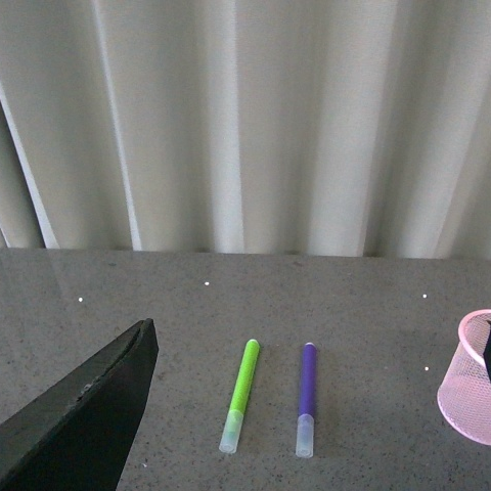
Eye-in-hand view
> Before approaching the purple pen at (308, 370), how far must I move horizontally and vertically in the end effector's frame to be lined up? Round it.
2 cm right; 26 cm down.
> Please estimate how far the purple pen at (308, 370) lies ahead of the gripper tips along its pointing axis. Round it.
Around 24 cm.
